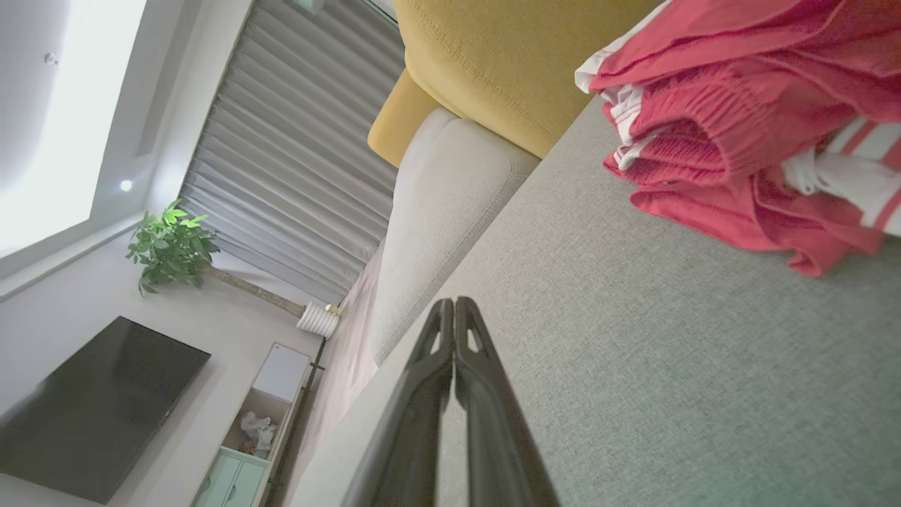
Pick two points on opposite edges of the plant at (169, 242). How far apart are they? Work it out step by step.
Real span ≈ 68.5 cm
Endpoints: (159, 215), (185, 284)
Apparent span = √((185 - 159)² + (284 - 215)²) = 74 px
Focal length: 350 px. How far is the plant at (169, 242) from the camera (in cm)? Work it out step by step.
Depth = focal length · real span / apparent span = 350 · 68.5 / 74 = 324.0 cm
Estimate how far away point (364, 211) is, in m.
3.991
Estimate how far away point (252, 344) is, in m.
3.259
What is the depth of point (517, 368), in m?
0.251
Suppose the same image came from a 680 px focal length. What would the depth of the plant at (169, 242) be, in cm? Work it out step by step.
Depth = focal length · real span / apparent span = 680 · 68.5 / 74 = 629.5 cm
